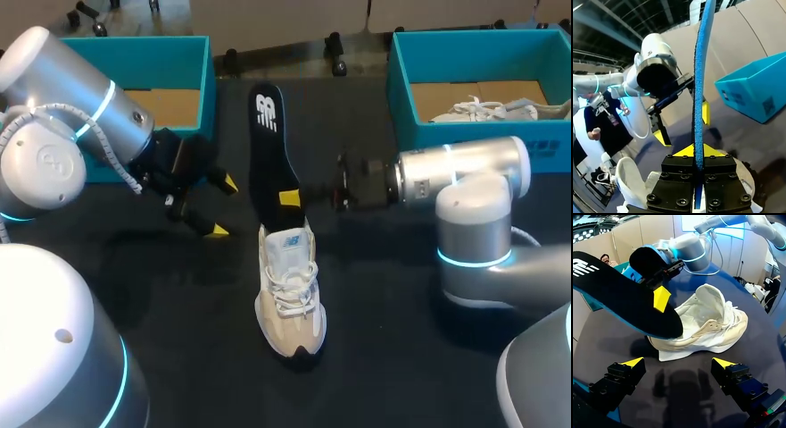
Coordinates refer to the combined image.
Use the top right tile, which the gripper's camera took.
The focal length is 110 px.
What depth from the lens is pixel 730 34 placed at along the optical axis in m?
1.370

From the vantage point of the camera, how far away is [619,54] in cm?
507.7

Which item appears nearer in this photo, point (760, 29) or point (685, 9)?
point (760, 29)

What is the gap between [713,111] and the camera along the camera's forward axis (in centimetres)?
60.4

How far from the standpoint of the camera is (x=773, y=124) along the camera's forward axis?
211mm

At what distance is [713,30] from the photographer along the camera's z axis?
1439 millimetres

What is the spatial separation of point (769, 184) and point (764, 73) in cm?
26.2

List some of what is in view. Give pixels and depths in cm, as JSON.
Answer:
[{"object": "insole", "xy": [700, 69], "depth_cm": 8.2}]

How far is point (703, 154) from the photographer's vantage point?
8.8 cm

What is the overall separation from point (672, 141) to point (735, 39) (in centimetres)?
175.3

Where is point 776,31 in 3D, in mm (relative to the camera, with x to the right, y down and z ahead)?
(1488, -1248, 951)

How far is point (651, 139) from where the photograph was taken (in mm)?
815

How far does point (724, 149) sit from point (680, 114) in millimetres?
1526

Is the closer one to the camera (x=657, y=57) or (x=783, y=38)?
(x=657, y=57)

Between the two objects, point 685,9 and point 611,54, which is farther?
point 611,54

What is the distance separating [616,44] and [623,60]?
1107 mm

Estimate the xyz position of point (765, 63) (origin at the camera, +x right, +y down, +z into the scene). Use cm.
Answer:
(44.0, -23.0, 42.3)

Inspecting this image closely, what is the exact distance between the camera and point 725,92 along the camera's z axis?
1.519 feet
